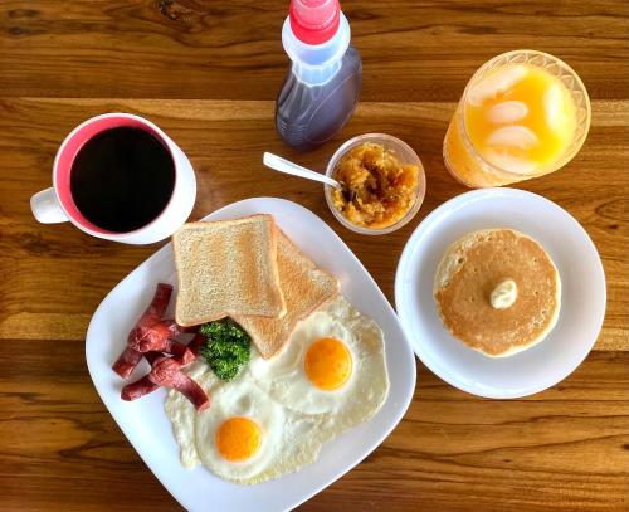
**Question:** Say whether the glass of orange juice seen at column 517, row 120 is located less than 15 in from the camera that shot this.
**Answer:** No

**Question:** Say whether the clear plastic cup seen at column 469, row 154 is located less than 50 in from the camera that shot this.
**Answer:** Yes

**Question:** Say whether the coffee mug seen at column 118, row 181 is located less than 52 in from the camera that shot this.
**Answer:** Yes

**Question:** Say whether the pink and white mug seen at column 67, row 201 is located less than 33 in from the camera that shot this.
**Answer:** Yes

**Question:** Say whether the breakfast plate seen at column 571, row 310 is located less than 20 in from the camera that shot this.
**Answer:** No

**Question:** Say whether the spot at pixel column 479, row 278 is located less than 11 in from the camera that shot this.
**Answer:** No

